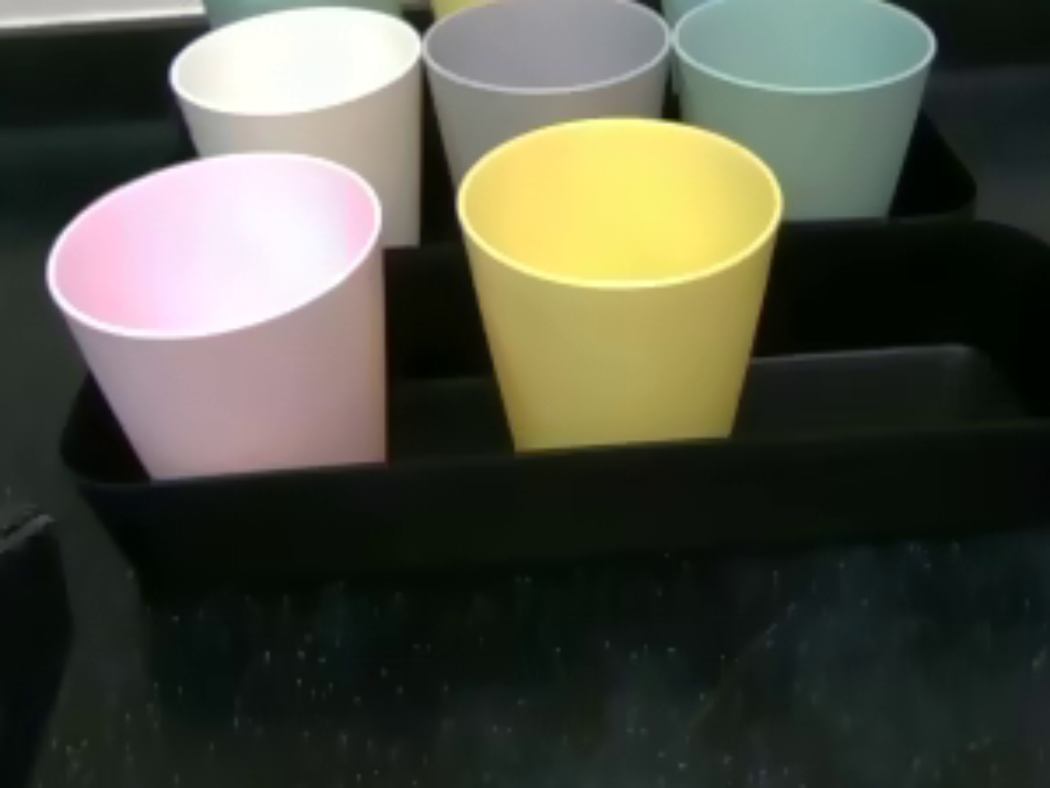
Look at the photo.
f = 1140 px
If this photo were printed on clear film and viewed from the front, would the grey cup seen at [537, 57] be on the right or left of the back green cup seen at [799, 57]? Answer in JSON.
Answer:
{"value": "left"}
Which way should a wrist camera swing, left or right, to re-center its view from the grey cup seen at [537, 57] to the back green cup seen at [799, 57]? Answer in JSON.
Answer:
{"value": "right"}
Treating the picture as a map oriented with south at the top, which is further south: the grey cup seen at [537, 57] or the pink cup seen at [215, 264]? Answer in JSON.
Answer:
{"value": "the grey cup"}
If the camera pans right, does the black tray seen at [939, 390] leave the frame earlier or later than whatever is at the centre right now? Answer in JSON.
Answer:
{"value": "later"}
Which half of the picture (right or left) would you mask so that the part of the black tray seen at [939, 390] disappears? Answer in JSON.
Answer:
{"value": "right"}
